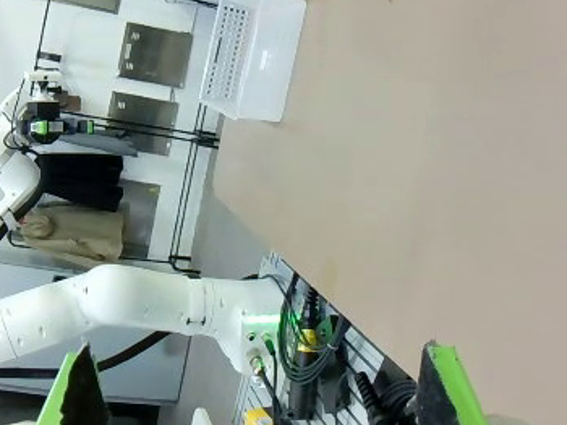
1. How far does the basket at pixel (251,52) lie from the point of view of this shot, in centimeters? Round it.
83 centimetres.
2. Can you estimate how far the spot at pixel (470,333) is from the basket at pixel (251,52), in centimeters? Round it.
54 centimetres.
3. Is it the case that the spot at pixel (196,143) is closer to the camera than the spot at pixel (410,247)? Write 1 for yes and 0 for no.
0
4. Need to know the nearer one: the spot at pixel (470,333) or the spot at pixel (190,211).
The spot at pixel (470,333).
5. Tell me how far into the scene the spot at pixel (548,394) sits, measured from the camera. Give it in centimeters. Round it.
36 centimetres.
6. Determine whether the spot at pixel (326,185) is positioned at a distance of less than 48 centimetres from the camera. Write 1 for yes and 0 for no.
0
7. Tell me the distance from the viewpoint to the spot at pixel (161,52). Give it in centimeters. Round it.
402 centimetres.
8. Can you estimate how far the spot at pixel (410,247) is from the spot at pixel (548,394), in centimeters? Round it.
21 centimetres.
